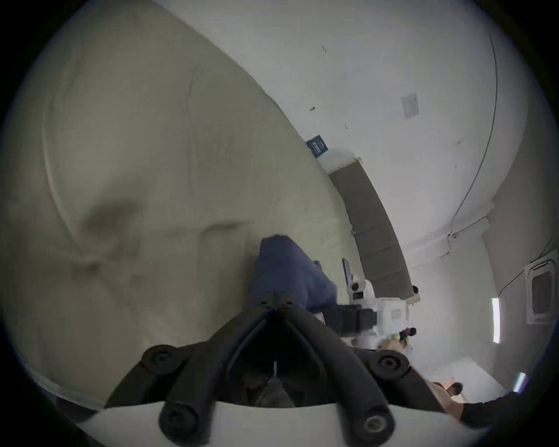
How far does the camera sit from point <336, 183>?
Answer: Approximately 126.4 cm.
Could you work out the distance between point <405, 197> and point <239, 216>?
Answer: Approximately 251.3 cm.
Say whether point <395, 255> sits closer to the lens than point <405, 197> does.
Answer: Yes.
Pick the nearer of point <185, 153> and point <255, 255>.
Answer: Point <185, 153>.
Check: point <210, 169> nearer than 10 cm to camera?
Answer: No.
